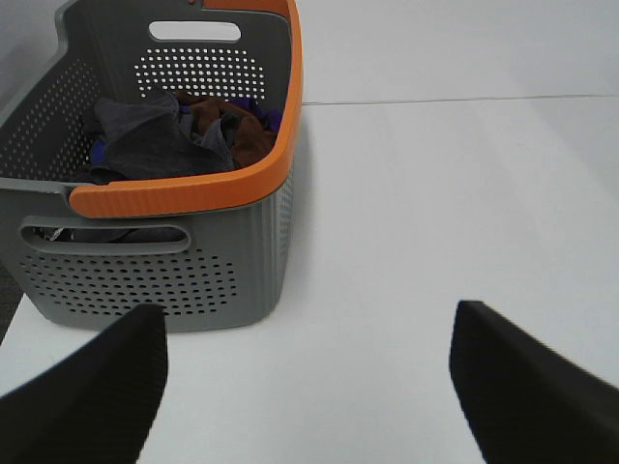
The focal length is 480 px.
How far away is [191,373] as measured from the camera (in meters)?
0.42

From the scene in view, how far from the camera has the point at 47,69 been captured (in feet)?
1.65

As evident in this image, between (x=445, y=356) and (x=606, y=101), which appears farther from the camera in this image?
(x=606, y=101)

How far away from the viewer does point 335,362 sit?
0.43 meters

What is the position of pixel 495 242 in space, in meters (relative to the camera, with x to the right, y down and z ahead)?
(0.211, 0.035, 0.538)

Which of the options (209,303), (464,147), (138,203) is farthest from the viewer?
(464,147)

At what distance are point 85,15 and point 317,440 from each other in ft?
1.71

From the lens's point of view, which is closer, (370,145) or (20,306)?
(20,306)

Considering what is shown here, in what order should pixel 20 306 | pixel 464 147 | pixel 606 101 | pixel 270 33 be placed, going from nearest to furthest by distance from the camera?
pixel 20 306, pixel 270 33, pixel 464 147, pixel 606 101

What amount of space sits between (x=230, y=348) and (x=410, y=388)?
163 millimetres

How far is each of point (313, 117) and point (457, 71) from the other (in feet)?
0.97

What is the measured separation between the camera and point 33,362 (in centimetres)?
42.9

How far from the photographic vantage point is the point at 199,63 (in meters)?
0.64

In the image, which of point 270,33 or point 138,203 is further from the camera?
point 270,33

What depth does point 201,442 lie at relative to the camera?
0.38m

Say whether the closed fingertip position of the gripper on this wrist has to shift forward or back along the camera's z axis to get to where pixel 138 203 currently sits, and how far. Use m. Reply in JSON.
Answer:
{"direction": "forward", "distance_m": 0.191}

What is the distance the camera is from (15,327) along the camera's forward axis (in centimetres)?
45.4

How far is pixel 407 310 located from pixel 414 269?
0.06 m

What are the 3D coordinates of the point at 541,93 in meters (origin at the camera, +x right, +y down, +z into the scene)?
(0.381, -0.192, 0.786)

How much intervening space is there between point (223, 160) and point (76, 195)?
0.637ft

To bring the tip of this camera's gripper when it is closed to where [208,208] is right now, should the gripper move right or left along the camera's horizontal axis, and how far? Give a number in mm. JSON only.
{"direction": "left", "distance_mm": 67}

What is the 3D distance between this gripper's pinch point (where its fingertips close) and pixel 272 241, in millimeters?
272

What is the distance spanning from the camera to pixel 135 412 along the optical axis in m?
0.10

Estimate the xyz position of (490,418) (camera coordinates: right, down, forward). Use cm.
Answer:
(3.8, 4.3, 10.0)

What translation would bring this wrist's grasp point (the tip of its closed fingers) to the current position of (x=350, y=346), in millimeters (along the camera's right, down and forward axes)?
(40, 94, 320)

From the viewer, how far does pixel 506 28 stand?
0.98 m

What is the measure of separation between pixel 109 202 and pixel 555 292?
0.43m
